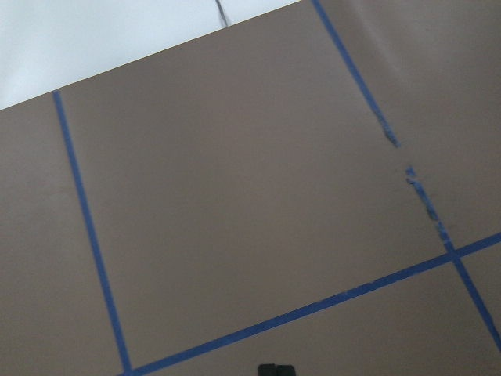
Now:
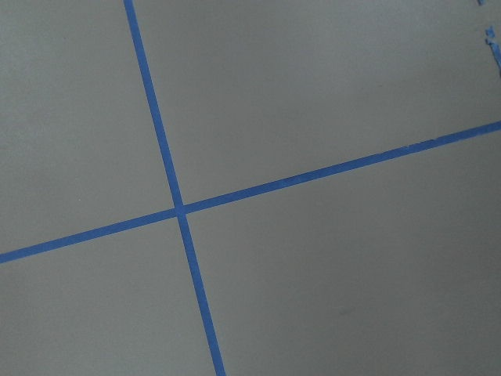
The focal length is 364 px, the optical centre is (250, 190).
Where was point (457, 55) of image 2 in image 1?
[382, 197]
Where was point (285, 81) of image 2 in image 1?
[223, 238]
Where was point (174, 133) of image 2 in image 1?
[122, 298]
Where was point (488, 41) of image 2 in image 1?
[409, 180]
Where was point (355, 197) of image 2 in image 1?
[298, 349]
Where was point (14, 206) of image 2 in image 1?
out of view
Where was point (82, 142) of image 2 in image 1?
[40, 314]
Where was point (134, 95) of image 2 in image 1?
[87, 264]
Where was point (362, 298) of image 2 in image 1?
out of view
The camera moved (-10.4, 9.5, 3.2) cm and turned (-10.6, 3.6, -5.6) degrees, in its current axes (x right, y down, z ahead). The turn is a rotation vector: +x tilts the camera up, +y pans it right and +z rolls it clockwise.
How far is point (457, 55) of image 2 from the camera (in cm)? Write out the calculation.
Match in image 1: (382, 197)
Lens distortion: small
With the camera's turn undone = (382, 197) rotated by (10.6, -3.6, 5.6) degrees = (360, 141)
Shift in x = 360 - 457 = -97 px
Pixels from centre = 360 - 250 = 110 px
Depth = (focal length * move right - pixels from centre * move ahead) / shift = (364 * (-10.4) - 110 * 3.2) / (-97) = (-3785.6 - 352) / (-97) = -4137.6 / (-97) = 42.7 cm
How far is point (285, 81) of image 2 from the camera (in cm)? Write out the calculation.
Match in image 1: (223, 238)
Lens distortion: small
With the camera's turn undone = (223, 238) rotated by (10.6, -3.6, 5.6) degrees = (199, 167)
Shift in x = 199 - 285 = -86 px
Pixels from centre = 199 - 250 = -51 px
Depth = (focal length * move right - pixels from centre * move ahead) / shift = (364 * (-10.4) - (-51) * 3.2) / (-86) = (-3785.6 - (-163.2)) / (-86) = -3622.4 / (-86) = 42.1 cm
